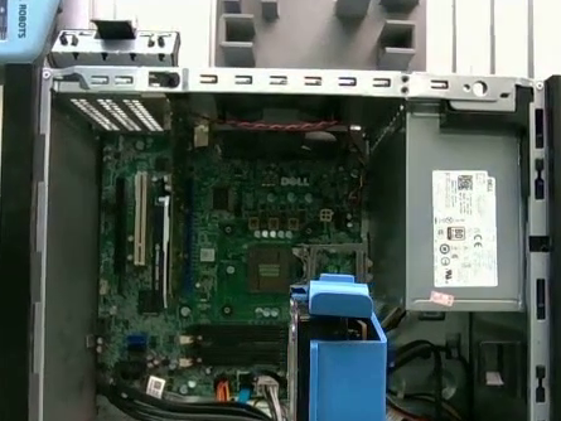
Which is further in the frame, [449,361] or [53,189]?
[449,361]

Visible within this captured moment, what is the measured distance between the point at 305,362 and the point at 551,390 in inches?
9.93

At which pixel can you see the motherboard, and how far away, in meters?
(251, 261), 0.463 meters

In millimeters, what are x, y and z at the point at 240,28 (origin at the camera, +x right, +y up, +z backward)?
(-37, 167, -476)

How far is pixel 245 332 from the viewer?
452 millimetres

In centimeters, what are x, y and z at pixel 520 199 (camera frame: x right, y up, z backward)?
(16.0, 0.7, -32.8)

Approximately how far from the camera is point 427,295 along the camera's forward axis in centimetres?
32.2

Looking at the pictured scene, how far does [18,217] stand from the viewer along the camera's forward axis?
0.314 metres

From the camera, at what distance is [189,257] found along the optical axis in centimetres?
45.8

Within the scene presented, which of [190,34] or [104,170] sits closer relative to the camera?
[104,170]

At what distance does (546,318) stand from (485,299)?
0.128 feet

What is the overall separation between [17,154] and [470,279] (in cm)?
30.0

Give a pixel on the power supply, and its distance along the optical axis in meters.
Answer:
(464, 228), 0.327 meters

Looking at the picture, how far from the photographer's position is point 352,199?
47.0 cm

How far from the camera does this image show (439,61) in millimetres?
504

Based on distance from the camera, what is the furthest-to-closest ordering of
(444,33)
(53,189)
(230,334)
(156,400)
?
(444,33)
(230,334)
(156,400)
(53,189)

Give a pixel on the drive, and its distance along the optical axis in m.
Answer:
(347,374), 0.123 m

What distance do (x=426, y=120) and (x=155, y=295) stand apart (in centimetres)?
24.2

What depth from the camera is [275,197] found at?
468mm

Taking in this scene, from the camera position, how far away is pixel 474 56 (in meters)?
0.505
